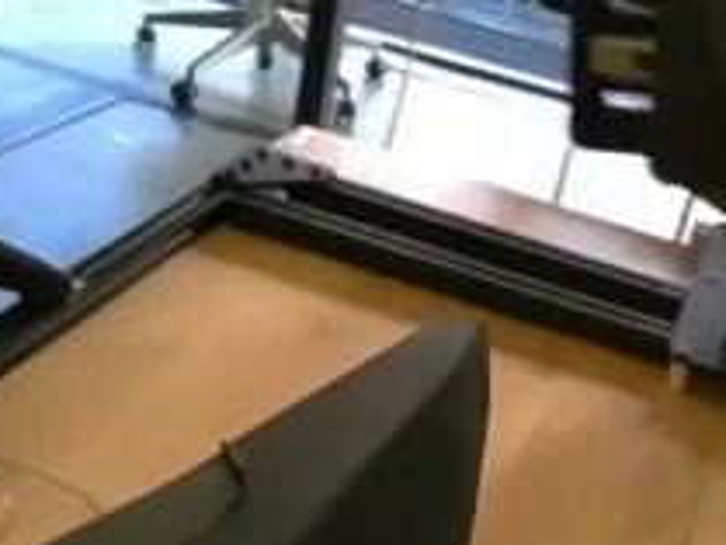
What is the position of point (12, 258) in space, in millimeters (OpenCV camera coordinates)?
(-170, -9, 629)

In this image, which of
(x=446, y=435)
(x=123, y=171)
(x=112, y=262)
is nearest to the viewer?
(x=446, y=435)

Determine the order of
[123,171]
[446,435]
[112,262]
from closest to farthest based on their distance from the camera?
[446,435]
[112,262]
[123,171]

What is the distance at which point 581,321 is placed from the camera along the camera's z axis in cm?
69.1

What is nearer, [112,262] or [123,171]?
[112,262]

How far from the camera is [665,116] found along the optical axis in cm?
29.0

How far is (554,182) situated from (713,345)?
6.710 feet

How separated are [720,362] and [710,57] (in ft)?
1.347

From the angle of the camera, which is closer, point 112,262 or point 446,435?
point 446,435

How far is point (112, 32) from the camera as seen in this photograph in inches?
133.57

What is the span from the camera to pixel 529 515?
0.549 m

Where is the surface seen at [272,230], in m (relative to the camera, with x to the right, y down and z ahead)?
(-0.053, -0.028, 0.755)

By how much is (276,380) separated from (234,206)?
0.172m

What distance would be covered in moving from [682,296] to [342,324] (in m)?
0.218

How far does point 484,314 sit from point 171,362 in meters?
0.186

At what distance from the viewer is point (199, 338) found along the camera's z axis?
0.649 meters

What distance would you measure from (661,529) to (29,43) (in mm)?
2999

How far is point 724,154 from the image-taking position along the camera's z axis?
11.03 inches

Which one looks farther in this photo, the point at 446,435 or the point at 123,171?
the point at 123,171

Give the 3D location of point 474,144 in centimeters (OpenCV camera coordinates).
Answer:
(28.1, -32.0, 282.0)

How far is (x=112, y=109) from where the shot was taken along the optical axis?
297.2 cm

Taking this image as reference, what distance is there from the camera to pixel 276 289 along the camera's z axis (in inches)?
27.54

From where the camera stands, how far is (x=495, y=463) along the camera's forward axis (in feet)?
1.904
